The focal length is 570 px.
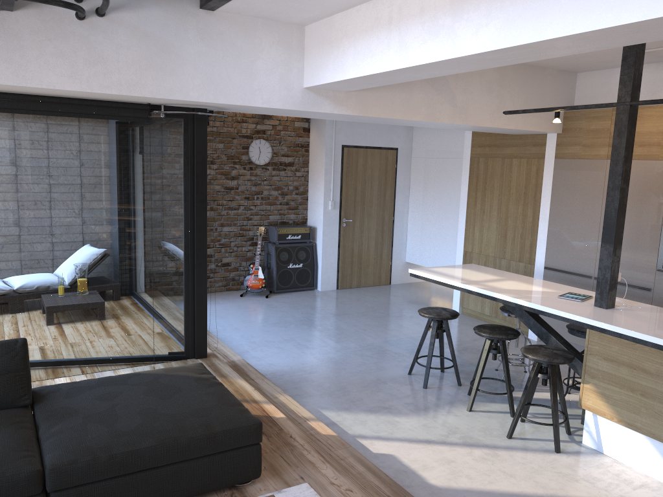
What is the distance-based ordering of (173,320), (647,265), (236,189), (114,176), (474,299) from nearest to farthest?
(114,176) < (173,320) < (647,265) < (474,299) < (236,189)

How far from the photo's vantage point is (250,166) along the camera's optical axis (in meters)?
8.06

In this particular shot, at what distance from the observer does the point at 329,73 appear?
4032 millimetres

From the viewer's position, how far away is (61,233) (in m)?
4.44

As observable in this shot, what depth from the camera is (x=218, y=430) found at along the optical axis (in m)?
2.84

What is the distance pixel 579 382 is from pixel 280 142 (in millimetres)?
5205

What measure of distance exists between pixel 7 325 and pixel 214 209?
3.75 meters

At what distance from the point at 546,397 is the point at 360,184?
4.53m

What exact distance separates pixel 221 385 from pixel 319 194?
17.2ft

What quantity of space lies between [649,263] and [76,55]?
16.2 feet

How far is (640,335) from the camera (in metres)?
3.49

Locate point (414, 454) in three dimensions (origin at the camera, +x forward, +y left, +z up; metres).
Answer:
(3.76, -0.54, -1.29)

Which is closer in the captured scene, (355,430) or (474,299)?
(355,430)

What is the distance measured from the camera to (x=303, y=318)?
6.92 meters

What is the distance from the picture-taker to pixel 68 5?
10.8 ft

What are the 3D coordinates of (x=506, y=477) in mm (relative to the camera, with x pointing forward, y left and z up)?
(3520, -1074, -1349)

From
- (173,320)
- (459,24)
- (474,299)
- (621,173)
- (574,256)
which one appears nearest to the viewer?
(459,24)

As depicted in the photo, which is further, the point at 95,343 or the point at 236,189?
the point at 236,189

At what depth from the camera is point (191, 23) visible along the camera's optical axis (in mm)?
3875

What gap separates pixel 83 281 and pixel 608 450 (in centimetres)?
402

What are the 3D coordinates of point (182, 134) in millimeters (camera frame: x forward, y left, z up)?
(4528, 1172, 971)

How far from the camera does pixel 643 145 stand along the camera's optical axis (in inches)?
205

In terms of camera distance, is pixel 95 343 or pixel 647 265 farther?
pixel 647 265
